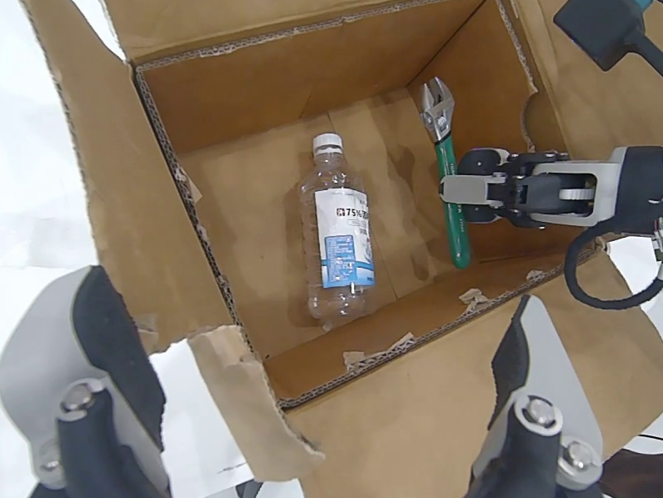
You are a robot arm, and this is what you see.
Question: Name the side of the green-handled wrench at (437, 103) where the bottle at (334, 203) isn't, left or right.
Answer: Right.

Question: Which has less clearance from the photo's bottom edge, the bottle at (334, 203) or the green-handled wrench at (437, 103)?
Answer: The bottle.

Question: Suppose the bottle at (334, 203) gets carried past the green-handled wrench at (437, 103) to its far side. Would it go left or right across the image?
Answer: Right.

Question: Suppose the picture is drawn on a screen starting at its bottom row. Which shows up first, the bottle at (334, 203) or the green-handled wrench at (437, 103)?
Answer: The bottle.

